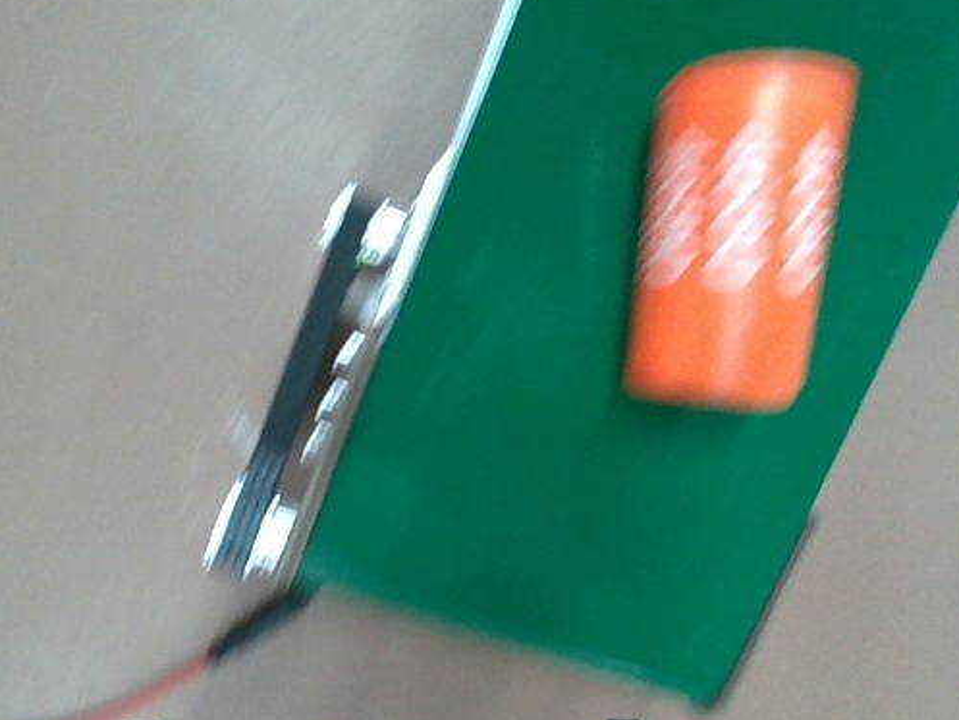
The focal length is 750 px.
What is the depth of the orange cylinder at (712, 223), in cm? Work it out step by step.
Physical span ~ 5.0 cm
Edges: (644, 212), (831, 243)
Span in pixels = sqrt((831 - 644)**2 + (243 - 212)**2) = 190 px
Distance from the camera = focal length * physical span / span in pixels = 750 * 5.0 / 190 = 19.7 cm
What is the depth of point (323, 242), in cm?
27.5
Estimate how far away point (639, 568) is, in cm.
24.0
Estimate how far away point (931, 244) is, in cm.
22.2
